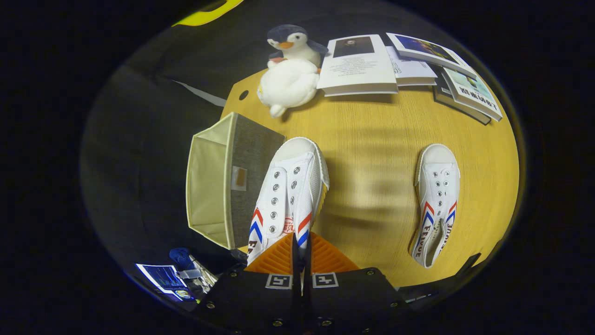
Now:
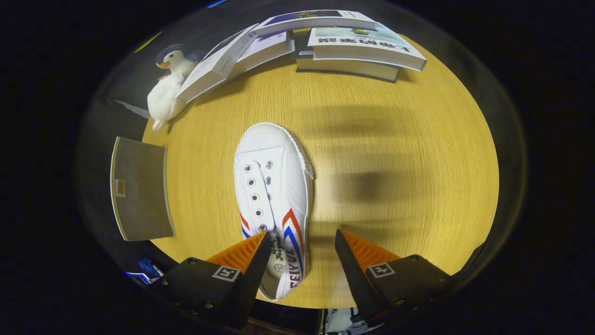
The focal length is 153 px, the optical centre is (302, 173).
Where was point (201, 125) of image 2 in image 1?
[352, 124]
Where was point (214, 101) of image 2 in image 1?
[363, 103]
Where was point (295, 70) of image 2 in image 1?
[433, 98]
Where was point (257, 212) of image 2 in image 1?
[439, 205]
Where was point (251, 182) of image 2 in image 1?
[438, 185]
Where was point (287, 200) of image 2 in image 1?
[454, 197]
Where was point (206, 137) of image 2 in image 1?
[364, 138]
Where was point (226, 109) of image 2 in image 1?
[384, 116]
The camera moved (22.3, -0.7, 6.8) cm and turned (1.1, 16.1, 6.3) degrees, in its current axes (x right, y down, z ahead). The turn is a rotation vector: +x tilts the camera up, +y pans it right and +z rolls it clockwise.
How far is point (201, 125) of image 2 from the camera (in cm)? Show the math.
In image 1: (352, 124)
Lens distortion: too large to triangulate
Depth ≈ 26.0 cm
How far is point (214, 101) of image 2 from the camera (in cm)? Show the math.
In image 1: (363, 103)
Lens distortion: too large to triangulate
Depth ≈ 25.8 cm
